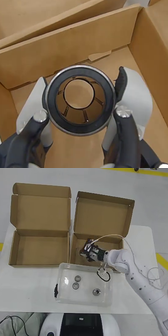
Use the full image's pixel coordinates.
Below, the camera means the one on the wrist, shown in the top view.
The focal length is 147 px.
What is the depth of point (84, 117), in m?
0.113
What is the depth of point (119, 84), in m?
0.110
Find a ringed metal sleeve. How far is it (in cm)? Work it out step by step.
Location: (52, 103)
Endpoints: (70, 134), (89, 66)
Apparent size = sqrt((89 - 70)**2 + (134 - 66)**2) = 71 px
Actual size ~ 5.1 cm
Depth = focal length * actual size / apparent size = 147 * 5.1 / 71 = 10.6 cm
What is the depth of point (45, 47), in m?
0.176
